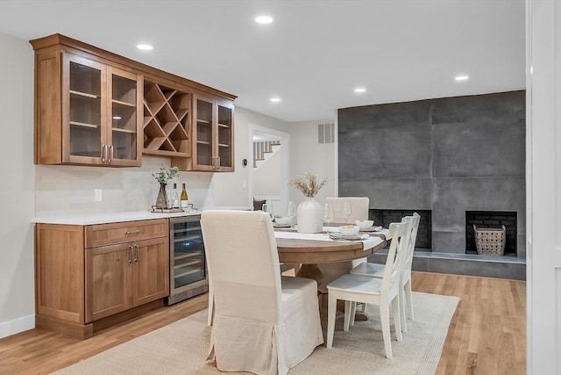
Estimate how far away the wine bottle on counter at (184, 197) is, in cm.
484.4
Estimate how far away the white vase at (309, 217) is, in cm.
320.1
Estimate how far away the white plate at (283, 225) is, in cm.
356.5
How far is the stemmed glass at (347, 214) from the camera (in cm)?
307.8
